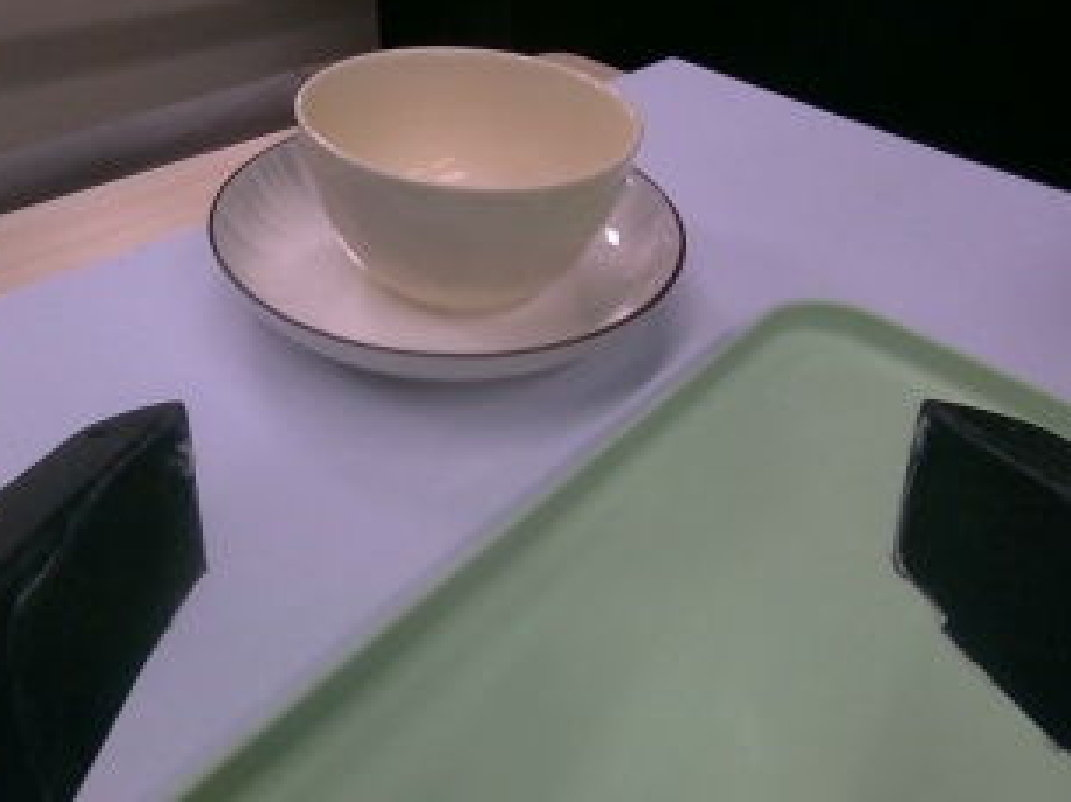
[INFO] the bowl grip opening (mm): 101
[INFO] depth to the bowl (mm): 324
[INFO] the plate at pixel (330, 309) observed depth (mm): 286
